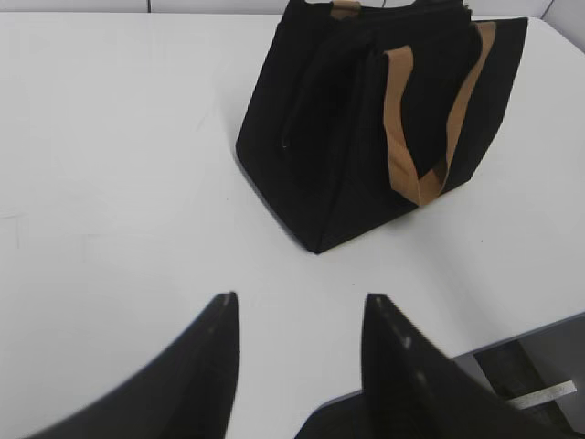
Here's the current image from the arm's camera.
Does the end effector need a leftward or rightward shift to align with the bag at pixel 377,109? right
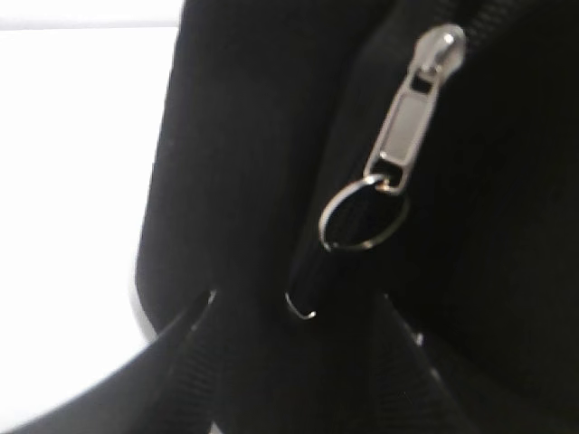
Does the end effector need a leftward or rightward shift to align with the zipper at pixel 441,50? right
